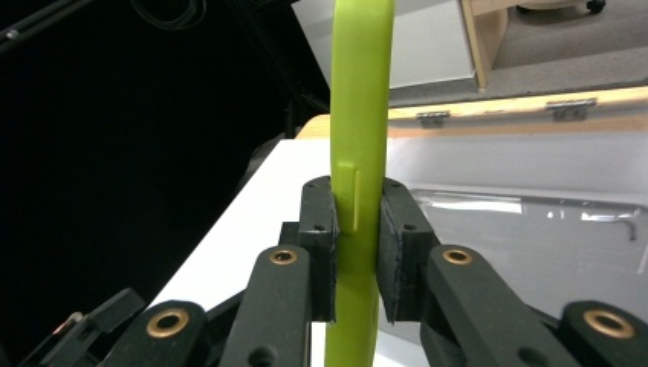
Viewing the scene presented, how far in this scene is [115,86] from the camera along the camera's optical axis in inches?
44.78

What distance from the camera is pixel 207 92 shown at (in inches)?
55.63

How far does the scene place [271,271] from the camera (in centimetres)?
6.5

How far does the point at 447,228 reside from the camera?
0.330 metres

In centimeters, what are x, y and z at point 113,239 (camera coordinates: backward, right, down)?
(-116.8, -74.2, 19.9)

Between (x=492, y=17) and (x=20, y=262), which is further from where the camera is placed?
(x=492, y=17)

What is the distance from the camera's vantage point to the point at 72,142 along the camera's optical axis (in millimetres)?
1047

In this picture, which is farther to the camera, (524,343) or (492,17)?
(492,17)

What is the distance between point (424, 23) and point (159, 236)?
4.463ft

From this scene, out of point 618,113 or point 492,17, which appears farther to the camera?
point 492,17

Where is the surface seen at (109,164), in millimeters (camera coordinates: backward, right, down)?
(-1139, -739, -65)

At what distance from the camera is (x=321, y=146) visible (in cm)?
54.4

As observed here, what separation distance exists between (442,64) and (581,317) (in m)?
1.565

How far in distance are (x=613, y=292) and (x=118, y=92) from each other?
1.355 m

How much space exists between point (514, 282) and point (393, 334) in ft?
0.352

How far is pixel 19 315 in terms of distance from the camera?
97.9 centimetres

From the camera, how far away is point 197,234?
4.776 feet
